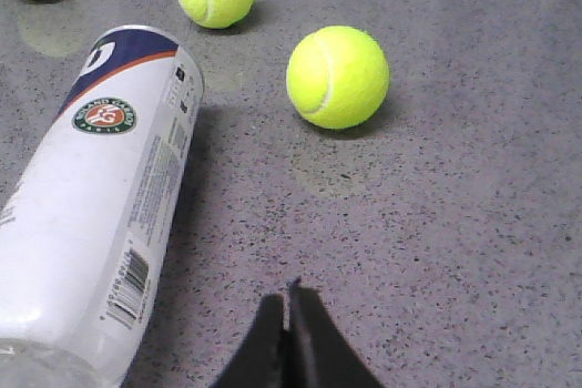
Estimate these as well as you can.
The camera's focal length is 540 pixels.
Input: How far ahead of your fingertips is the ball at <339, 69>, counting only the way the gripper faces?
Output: about 23.9 cm
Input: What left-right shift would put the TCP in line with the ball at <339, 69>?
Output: right 3.1 cm
